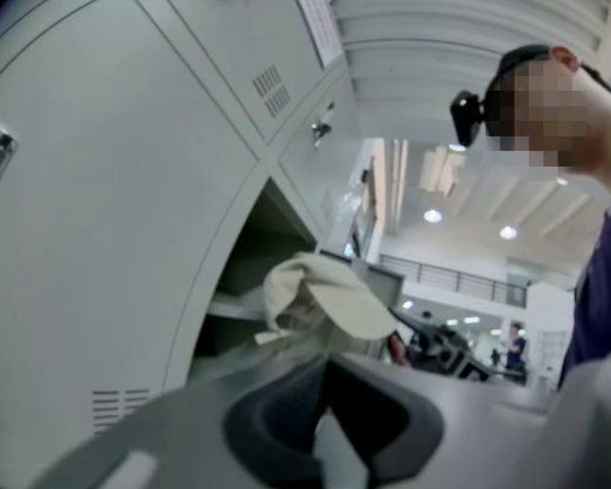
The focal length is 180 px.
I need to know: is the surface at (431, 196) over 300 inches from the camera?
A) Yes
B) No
B

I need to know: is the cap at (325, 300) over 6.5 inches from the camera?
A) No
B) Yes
B

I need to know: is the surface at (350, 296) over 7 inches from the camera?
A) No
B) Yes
B

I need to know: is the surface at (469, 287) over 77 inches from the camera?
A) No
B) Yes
B

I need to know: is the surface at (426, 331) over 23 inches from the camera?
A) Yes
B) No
B

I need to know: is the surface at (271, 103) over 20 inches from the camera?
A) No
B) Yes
A

